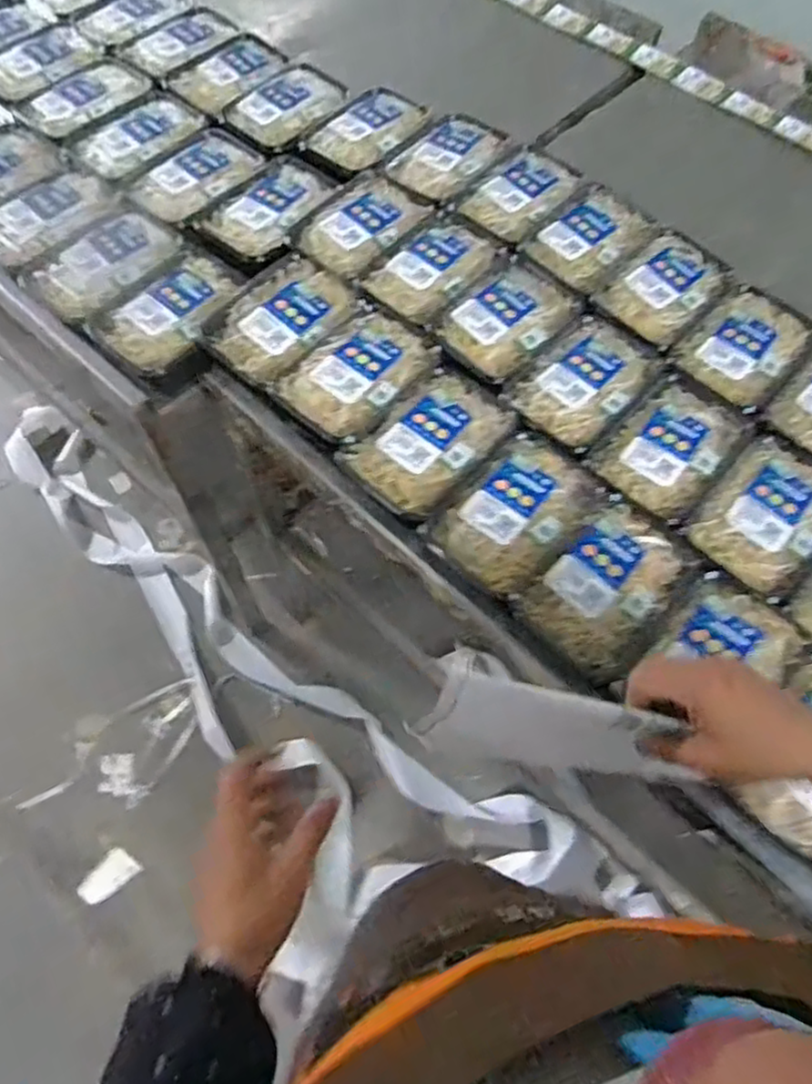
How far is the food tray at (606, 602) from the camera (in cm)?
68.7
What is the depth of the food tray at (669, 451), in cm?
77.1
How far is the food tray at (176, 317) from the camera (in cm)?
84.2
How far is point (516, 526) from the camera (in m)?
0.699
